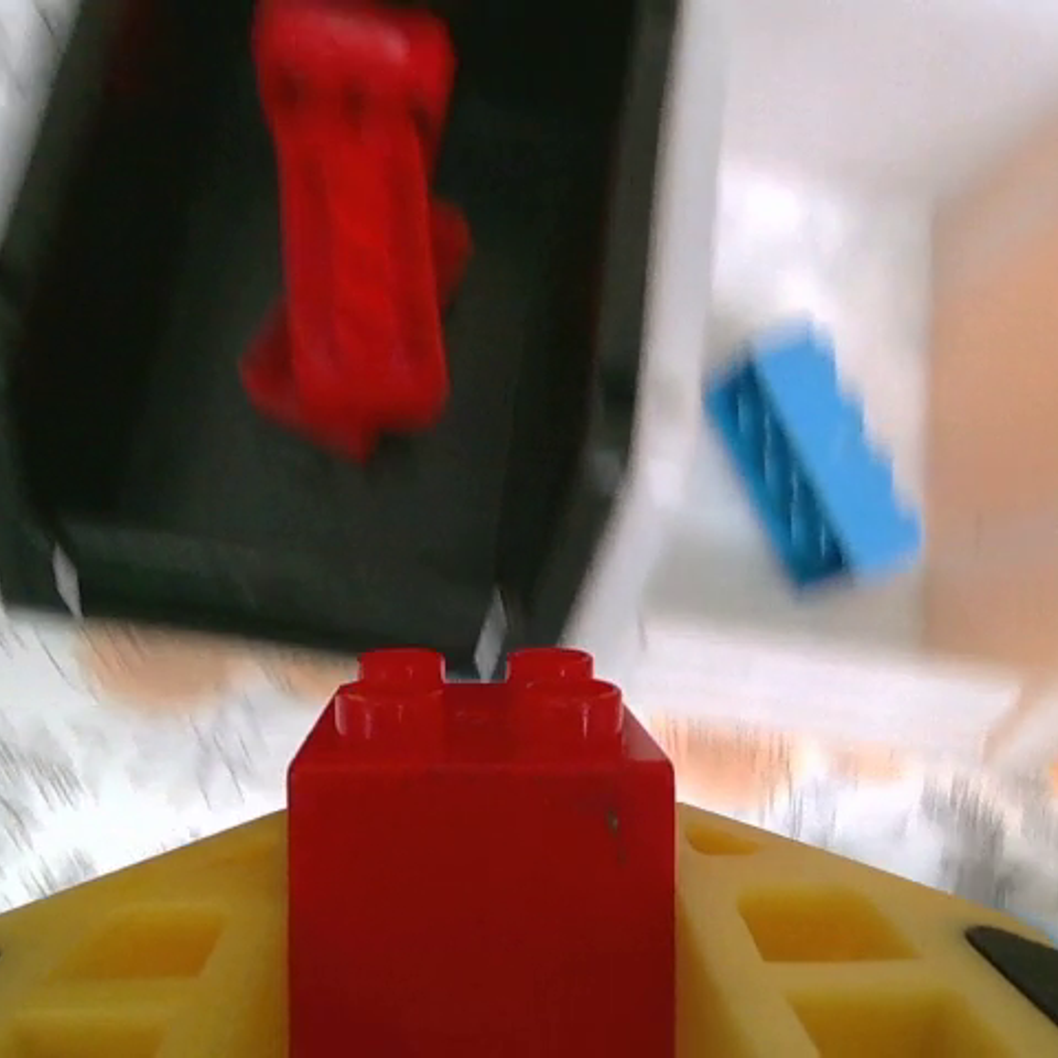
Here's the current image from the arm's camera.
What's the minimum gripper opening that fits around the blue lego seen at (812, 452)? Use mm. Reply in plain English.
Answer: The physical width of the blue lego seen at (812, 452) comes out to 37 millimeters.
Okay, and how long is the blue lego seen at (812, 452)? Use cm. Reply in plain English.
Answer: Lengthwise, the blue lego seen at (812, 452) comes in at around 6.3 centimeters.
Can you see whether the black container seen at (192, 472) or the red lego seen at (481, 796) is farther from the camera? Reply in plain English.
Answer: Between the red lego seen at (481, 796) and the black container seen at (192, 472), the one that lies farther from the camera is the black container.
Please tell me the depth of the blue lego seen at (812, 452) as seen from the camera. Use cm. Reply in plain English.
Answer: The camera sees the blue lego seen at (812, 452) at a depth of 20.9 centimeters.
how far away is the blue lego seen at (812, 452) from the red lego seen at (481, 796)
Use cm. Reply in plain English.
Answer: The 3D distance between the red lego seen at (481, 796) and the blue lego seen at (812, 452) comes to 16.8 centimeters.
